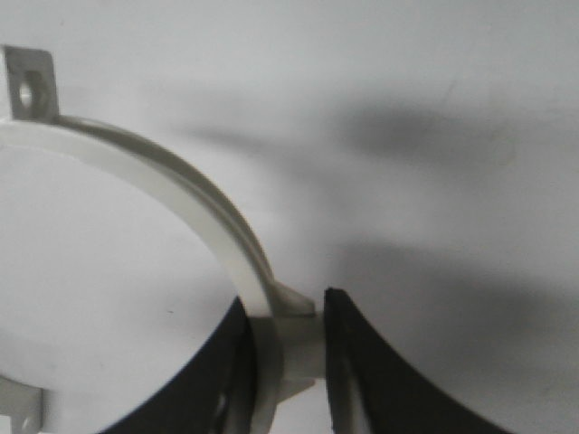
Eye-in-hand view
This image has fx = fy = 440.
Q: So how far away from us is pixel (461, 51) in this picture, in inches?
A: About 6.7 in from the camera.
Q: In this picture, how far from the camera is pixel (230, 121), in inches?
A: Somewhere near 7.0 in.
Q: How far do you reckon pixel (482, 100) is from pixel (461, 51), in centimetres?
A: Around 2.0 cm.
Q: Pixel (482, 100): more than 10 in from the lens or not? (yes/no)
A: No.
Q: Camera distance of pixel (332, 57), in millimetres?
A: It's 173 mm away.
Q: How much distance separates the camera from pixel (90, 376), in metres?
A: 0.194 m, roughly.
